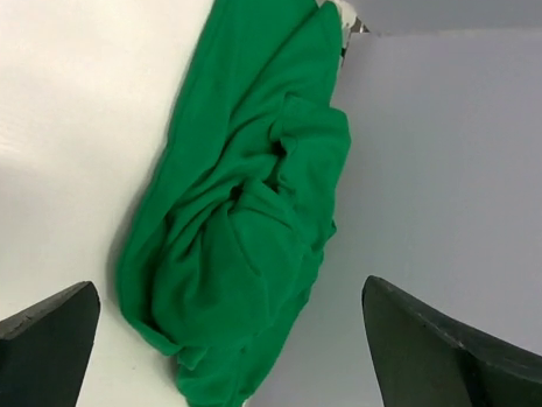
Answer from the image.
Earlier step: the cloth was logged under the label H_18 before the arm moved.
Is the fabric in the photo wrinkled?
Yes, the fabric is wrinkled.
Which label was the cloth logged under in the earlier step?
The cloth was logged under the label H_18.
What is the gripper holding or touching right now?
Nothing that can be seen.
From the camera's point of view, which is nearer: the green shirt at pixel <231, 307> or the surface at <267, 149>?
the green shirt at pixel <231, 307>
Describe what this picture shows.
A crumpled piece of green fabric lies on a pale surface beside a grey area, with two dark gripper fingers visible at the lower edges.
